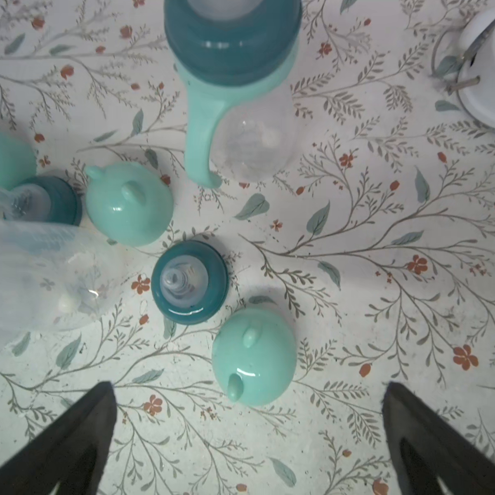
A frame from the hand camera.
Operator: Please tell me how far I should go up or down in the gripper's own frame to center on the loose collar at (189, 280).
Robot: 1.5 in down
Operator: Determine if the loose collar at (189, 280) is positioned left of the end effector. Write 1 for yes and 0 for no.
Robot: 1
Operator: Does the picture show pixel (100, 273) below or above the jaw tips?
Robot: above
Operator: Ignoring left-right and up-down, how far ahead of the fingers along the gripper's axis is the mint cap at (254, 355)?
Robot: 2.9 in
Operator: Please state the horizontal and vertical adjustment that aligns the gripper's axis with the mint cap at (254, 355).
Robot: 0.1 in right, then 2.3 in down
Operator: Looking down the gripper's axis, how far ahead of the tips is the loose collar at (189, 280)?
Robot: 4.9 in
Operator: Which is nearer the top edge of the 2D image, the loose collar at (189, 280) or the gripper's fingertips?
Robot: the loose collar at (189, 280)
